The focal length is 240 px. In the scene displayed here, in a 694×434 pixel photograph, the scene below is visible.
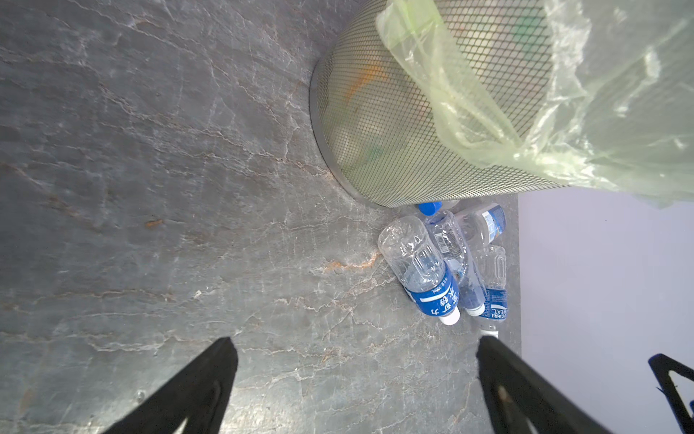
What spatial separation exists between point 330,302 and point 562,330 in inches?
26.98

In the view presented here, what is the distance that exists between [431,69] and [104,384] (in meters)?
0.270

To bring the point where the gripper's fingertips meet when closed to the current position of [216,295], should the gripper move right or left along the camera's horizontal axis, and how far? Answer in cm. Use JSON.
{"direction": "left", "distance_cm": 10.8}

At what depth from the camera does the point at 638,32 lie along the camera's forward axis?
90mm

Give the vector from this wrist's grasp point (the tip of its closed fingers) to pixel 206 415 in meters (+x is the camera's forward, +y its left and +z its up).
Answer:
(-0.013, 0.048, -0.012)

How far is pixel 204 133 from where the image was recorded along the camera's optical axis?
0.204 metres

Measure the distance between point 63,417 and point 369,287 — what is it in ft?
0.827

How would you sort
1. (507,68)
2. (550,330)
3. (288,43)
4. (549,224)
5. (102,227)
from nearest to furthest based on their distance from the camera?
(507,68) → (102,227) → (288,43) → (550,330) → (549,224)

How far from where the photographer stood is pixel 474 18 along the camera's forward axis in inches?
5.43

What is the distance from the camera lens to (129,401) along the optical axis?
0.516ft

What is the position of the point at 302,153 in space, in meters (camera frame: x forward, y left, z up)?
(0.265, 0.053, 0.060)

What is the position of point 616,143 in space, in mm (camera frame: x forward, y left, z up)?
(121, -132, 33)

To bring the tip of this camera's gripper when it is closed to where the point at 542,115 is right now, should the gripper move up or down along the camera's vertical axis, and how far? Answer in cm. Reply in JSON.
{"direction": "up", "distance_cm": 9.4}

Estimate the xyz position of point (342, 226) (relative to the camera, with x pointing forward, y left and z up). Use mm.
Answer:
(289, 11, -14)

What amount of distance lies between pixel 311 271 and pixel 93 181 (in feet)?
0.577

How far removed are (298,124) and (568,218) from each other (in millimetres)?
803

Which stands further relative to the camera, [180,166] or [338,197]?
[338,197]

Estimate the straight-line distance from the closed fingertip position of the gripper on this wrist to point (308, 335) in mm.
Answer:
168

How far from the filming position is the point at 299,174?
0.854ft

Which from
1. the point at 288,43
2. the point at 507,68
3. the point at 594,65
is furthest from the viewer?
the point at 288,43

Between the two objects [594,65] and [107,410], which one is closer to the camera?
[594,65]

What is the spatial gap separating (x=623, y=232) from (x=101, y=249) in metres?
0.961

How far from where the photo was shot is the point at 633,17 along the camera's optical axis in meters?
0.088

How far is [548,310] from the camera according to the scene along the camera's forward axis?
648 mm

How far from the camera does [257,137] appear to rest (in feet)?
0.767

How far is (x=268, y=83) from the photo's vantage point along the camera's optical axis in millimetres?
247

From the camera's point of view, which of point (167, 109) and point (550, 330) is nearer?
point (167, 109)
